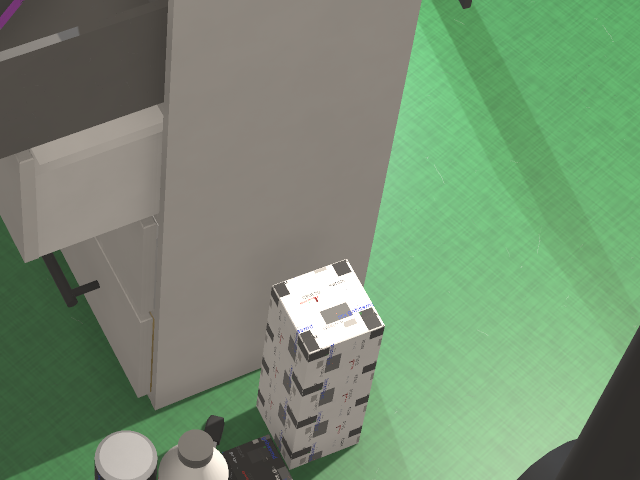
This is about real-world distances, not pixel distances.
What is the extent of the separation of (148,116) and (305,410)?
297 millimetres

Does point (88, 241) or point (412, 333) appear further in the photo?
point (412, 333)

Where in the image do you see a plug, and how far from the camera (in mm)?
(215,428), 1860 mm

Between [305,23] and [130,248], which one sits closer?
[305,23]

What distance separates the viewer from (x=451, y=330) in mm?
1954

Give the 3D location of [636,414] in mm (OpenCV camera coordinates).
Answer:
(244, 135, 1547)

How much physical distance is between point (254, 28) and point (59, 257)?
56.4cm

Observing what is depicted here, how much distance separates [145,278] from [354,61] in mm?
281

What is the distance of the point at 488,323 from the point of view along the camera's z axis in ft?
6.44

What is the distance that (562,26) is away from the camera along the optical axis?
2.18m

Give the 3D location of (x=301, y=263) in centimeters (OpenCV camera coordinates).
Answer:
(-1.6, 2.1, 178.4)

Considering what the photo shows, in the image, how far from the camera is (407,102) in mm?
2106

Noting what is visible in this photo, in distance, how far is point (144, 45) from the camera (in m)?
1.44

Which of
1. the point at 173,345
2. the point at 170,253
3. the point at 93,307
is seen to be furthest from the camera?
the point at 93,307

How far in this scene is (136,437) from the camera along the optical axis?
1.71 meters

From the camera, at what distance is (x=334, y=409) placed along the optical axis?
5.874 feet

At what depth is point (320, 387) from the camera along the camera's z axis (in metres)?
1.74

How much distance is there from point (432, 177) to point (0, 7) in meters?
0.66
